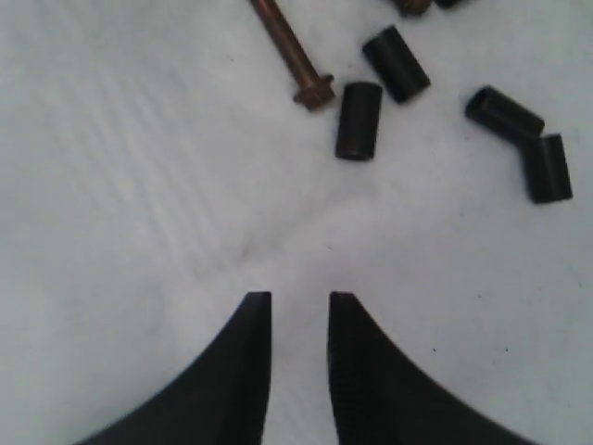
Pixel (149, 229) sits 0.201 metres from the camera.
The estimated depth of pixel (375, 337) from the camera is 0.091 metres.
The distance from the camera to pixel (65, 302) is 0.190 metres.
Along the camera's viewing axis, pixel (411, 286) is 0.229 metres out.
Along the camera's viewing axis, pixel (484, 323) is 0.237 metres out.
Measured point to point, pixel (484, 323) and pixel (120, 233) are 0.183 metres apart.
From where the picture was taken, pixel (120, 233) is about 0.198 metres away.
Pixel (3, 400) appears at a camera distance of 0.182 metres.
